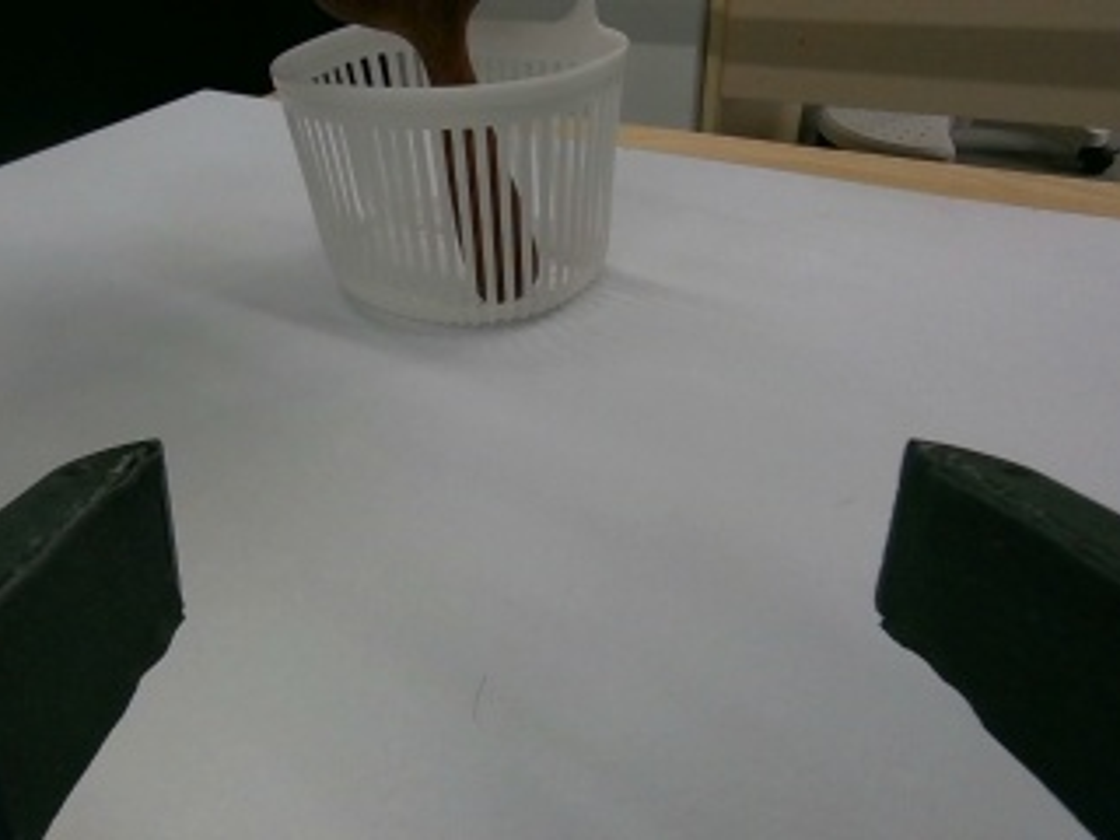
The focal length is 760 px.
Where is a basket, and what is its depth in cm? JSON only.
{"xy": [456, 173], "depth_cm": 26.5}
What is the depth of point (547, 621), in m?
0.195
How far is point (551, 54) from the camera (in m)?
0.302
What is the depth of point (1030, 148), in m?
1.722
